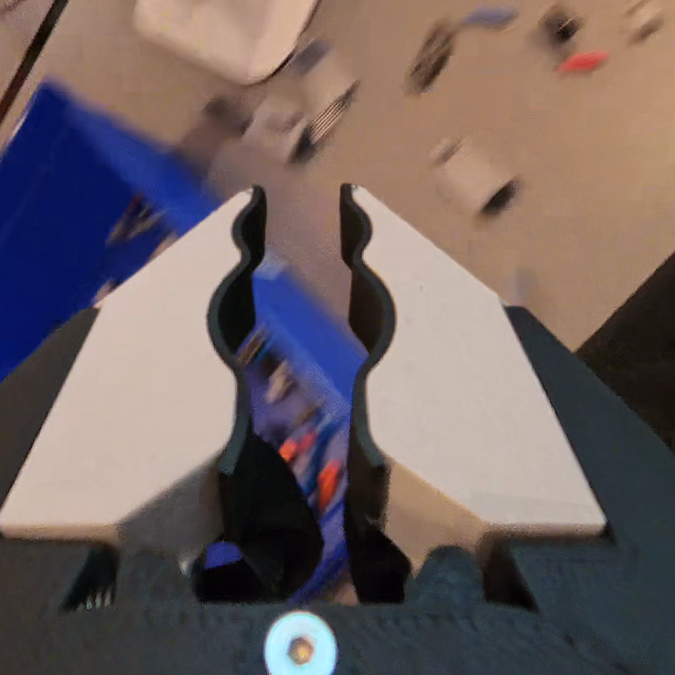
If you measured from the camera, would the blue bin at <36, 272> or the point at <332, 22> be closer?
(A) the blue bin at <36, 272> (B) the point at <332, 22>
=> (B)
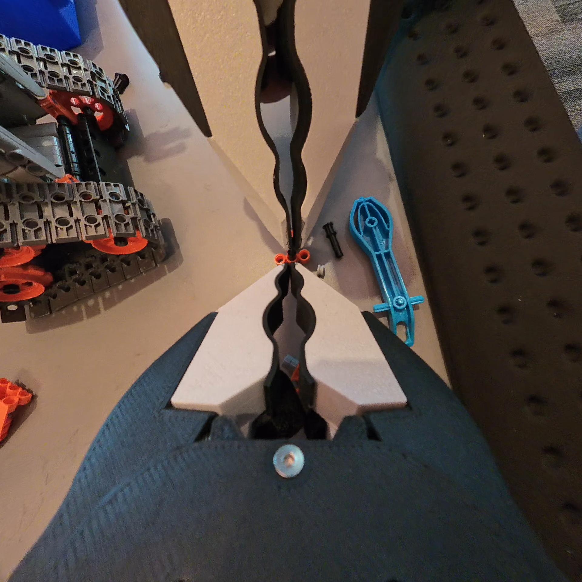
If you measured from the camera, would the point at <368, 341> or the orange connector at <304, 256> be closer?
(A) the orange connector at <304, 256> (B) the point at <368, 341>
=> (B)
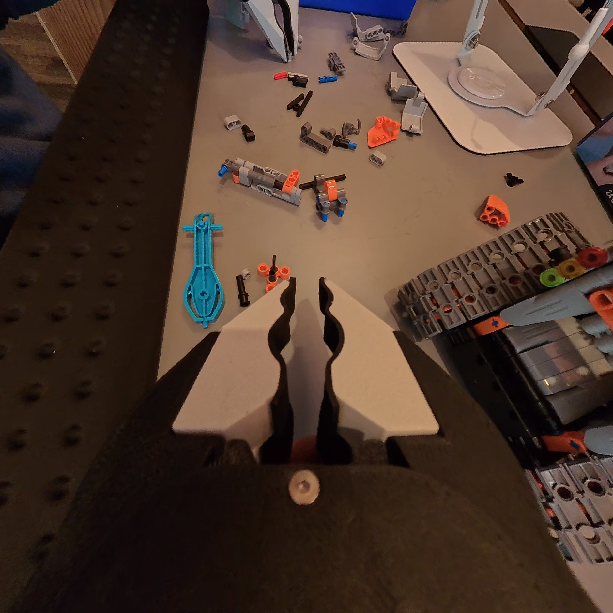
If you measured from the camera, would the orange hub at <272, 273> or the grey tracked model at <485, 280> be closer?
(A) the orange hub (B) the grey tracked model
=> (B)
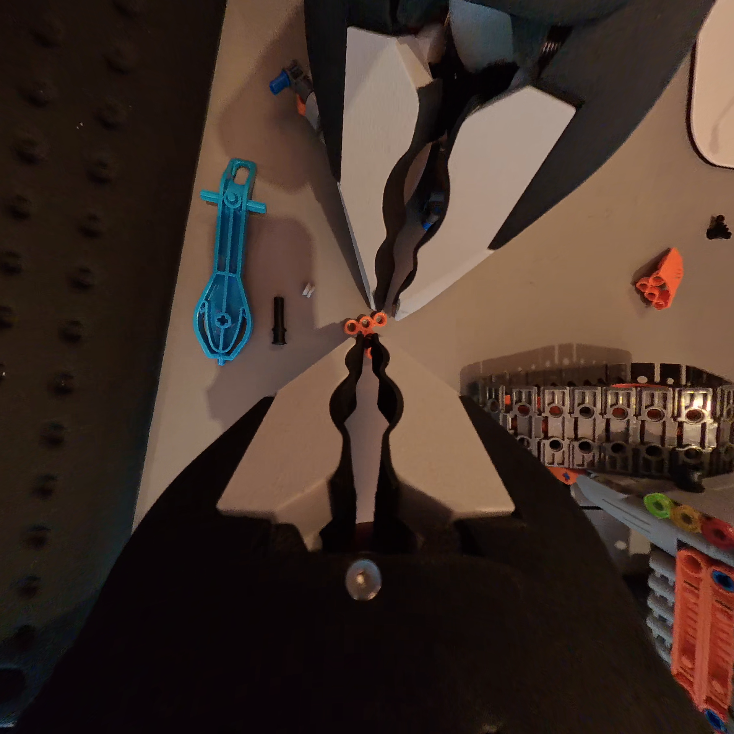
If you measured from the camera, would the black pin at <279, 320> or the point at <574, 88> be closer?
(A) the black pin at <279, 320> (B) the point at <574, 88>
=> (B)
